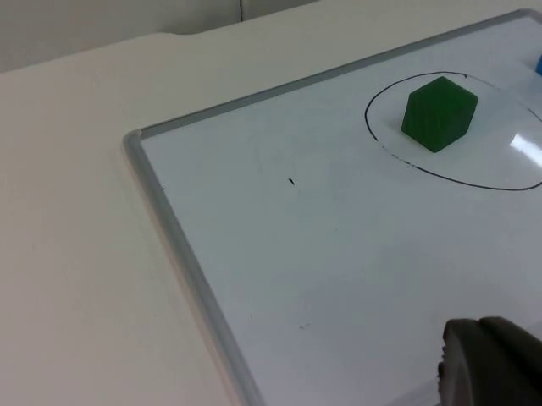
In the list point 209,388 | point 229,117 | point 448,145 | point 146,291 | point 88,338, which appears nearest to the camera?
point 209,388

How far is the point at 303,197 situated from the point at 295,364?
175 millimetres

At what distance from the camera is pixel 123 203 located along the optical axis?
0.513m

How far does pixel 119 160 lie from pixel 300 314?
0.263m

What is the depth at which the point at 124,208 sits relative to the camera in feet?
1.670

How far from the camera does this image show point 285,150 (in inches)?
21.96

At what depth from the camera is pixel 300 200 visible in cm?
51.0

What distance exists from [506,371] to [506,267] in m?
0.397

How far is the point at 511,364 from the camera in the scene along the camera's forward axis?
0.312ft

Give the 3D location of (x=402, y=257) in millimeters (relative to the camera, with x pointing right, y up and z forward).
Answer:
(114, -40, 464)

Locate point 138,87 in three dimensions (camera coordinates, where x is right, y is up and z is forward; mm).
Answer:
(-166, 153, 638)

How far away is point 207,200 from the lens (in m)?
0.513

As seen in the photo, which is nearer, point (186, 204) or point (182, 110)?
point (186, 204)

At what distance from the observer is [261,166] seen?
0.543 metres

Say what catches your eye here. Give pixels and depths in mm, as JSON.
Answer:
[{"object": "green cube", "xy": [439, 112], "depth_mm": 521}]

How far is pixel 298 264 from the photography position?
46.1cm

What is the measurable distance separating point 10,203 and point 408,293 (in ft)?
1.272
